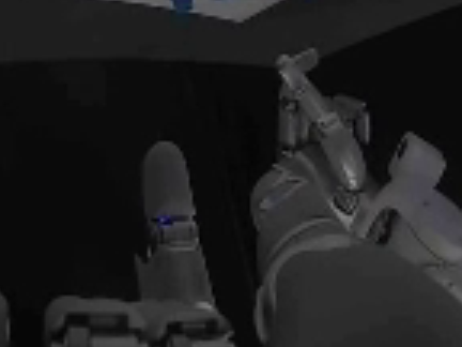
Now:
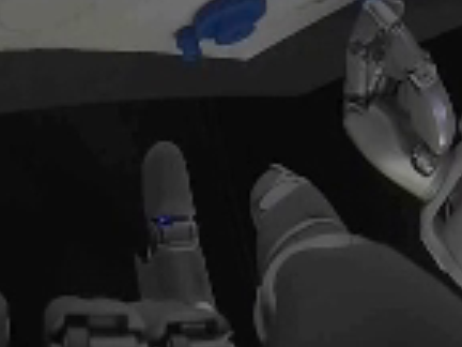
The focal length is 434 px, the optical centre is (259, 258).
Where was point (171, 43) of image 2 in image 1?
out of view
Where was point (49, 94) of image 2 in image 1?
[35, 44]
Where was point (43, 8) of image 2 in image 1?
out of view
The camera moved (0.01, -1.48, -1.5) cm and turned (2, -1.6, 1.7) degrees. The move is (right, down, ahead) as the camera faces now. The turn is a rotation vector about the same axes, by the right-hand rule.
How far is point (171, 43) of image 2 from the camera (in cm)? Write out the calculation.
Same point in image 1: out of view, so can't triangulate
Estimated depth ≈ 39.0 cm
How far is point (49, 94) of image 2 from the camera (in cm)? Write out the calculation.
Same point in image 1: (35, 44)
Lens distortion: too large to triangulate
Estimated depth ≈ 38.1 cm
